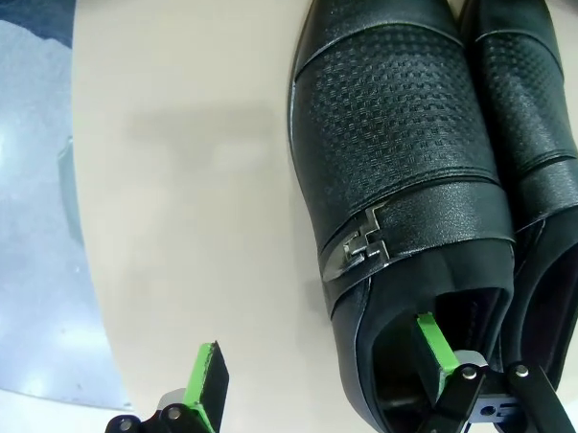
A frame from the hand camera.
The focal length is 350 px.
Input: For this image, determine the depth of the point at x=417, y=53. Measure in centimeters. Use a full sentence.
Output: The estimated depth of the point at x=417, y=53 from the camera is 13.3 cm.
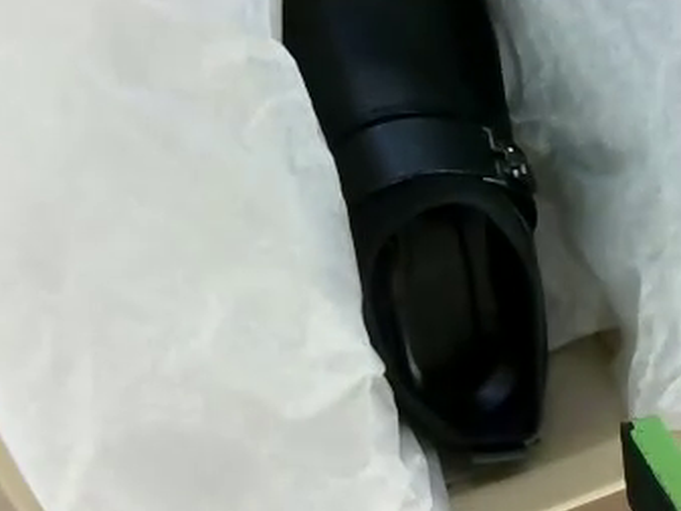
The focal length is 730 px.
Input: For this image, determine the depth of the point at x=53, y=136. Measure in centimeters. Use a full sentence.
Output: The estimated depth of the point at x=53, y=136 from the camera is 19.7 cm.
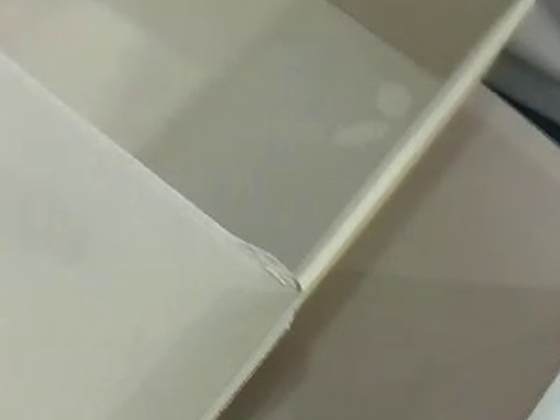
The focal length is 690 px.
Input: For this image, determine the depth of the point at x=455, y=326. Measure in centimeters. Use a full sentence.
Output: The estimated depth of the point at x=455, y=326 from the camera is 36.8 cm.
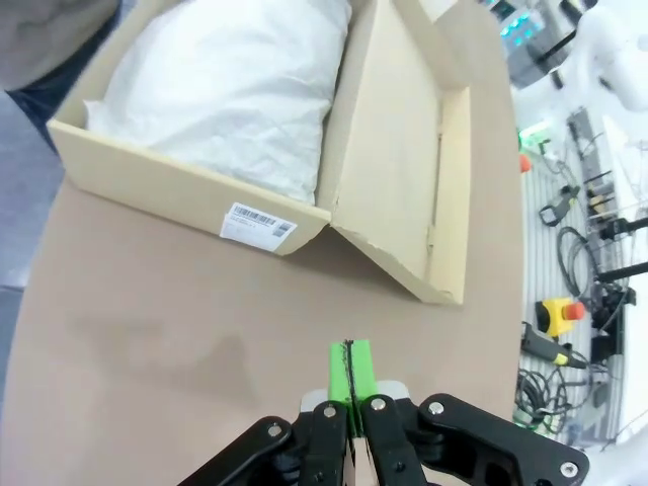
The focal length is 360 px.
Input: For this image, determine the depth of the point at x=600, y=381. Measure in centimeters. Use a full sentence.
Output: The estimated depth of the point at x=600, y=381 from the camera is 70.4 cm.
